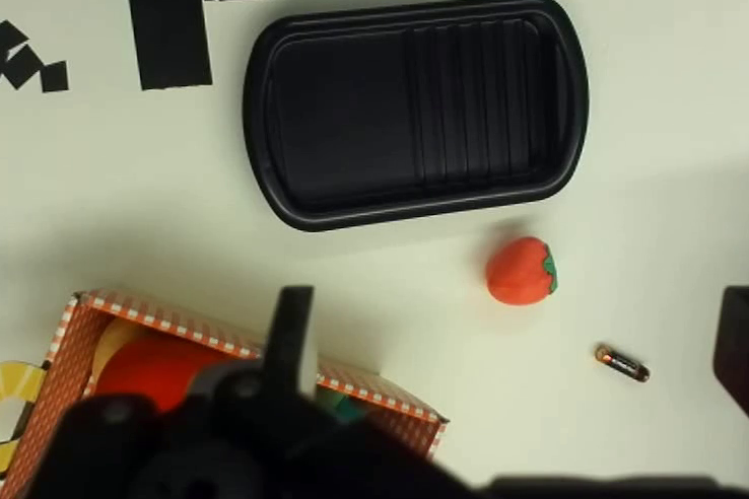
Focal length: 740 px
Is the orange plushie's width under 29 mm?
No
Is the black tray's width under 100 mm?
No
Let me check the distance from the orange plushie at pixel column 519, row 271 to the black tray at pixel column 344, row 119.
Roughly 174 mm
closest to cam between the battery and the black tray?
The black tray
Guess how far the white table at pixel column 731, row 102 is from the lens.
Roughly 604 mm
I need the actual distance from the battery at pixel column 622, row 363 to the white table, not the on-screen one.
Roughly 234 mm
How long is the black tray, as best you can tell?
Roughly 254 mm
